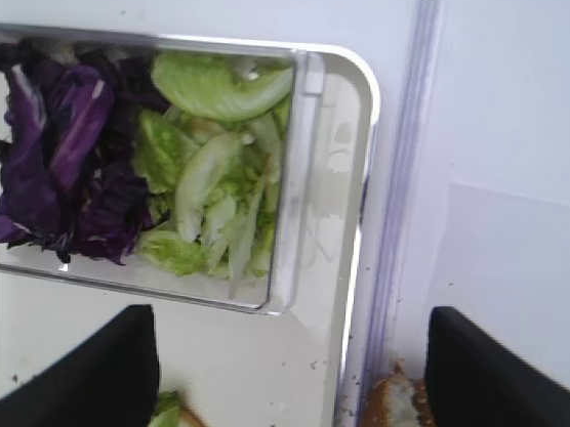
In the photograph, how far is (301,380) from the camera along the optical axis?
1.052ft

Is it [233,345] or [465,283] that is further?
[233,345]

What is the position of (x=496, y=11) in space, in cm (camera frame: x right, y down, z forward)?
(11.3, -10.8, 26.7)

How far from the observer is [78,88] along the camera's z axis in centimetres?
29.2

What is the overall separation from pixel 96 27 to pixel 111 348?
270 millimetres

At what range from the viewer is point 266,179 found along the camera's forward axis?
272 mm

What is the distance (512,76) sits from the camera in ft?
0.89

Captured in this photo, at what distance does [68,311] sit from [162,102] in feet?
0.53

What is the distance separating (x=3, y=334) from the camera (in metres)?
0.36

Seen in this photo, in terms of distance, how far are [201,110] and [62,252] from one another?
0.391 feet

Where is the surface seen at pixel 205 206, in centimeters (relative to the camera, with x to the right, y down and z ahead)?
(-4.5, -0.4, 28.1)

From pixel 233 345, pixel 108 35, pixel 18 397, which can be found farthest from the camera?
pixel 233 345

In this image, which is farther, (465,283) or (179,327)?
(179,327)

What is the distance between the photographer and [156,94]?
0.29m

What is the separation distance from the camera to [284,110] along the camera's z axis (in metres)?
0.28

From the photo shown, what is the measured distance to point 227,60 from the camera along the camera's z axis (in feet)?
0.89

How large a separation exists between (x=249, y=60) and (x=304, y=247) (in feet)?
0.37

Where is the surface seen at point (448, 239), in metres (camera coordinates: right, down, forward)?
(0.095, 0.015, 0.291)

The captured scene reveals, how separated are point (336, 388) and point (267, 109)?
177 mm

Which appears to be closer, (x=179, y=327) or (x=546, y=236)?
(x=546, y=236)

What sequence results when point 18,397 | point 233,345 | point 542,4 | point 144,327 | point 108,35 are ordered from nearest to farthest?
point 18,397 → point 144,327 → point 542,4 → point 108,35 → point 233,345

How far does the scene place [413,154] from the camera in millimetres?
287

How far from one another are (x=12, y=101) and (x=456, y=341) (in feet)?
0.94
